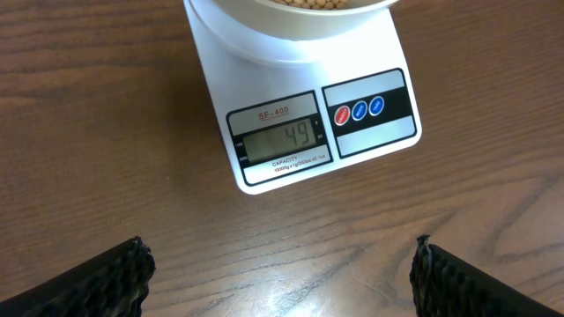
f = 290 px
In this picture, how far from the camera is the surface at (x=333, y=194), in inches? The camera is 9.0 inches from the surface at (x=333, y=194).
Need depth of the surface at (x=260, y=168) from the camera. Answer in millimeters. Estimated at 206 millimeters.
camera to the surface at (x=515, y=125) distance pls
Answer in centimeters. 25.2 centimeters.
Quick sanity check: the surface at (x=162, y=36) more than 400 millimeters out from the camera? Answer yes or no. no
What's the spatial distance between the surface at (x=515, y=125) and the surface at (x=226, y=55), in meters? My estimate is 0.256 meters.
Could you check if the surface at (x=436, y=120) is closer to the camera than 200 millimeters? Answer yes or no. no
